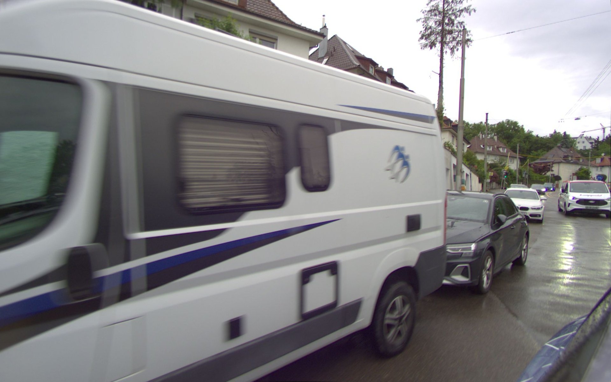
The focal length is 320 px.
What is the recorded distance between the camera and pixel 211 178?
1.84 m

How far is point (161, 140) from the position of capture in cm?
156

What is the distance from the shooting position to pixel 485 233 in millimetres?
4689

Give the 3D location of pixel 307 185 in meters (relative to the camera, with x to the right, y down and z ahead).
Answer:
(0.04, -0.01, 2.17)

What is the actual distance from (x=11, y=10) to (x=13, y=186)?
691 millimetres

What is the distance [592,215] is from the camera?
17010 millimetres

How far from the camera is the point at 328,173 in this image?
92.8 inches

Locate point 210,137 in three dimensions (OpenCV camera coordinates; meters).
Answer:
(-0.55, -0.29, 1.91)

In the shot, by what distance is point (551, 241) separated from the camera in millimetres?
9168

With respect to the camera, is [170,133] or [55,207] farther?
[170,133]

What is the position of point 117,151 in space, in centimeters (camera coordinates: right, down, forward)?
(-83, -16, 143)

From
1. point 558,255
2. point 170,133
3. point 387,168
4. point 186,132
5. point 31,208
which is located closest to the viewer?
point 31,208

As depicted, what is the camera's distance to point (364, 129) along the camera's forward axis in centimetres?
261

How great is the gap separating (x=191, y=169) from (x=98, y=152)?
1.32 feet

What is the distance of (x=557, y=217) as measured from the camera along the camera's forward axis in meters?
15.5

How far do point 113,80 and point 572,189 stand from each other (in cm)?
2274

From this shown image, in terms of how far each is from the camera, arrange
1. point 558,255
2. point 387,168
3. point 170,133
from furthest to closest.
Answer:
1. point 558,255
2. point 387,168
3. point 170,133

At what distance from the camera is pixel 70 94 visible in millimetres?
1399

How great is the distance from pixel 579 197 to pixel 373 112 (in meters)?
20.5

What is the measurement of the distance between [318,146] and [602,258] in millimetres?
8314

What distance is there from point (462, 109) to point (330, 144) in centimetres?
1936

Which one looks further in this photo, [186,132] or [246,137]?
[246,137]
